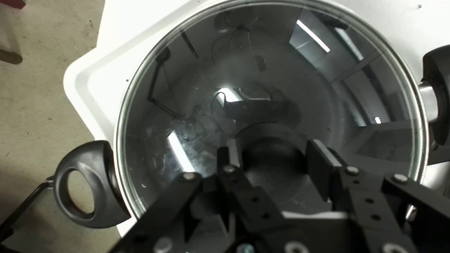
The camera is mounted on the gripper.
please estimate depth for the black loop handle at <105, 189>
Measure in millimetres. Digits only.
253
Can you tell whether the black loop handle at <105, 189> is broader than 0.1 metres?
no
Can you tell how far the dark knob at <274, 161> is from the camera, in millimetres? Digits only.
166
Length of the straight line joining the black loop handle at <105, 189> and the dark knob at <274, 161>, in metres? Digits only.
0.177
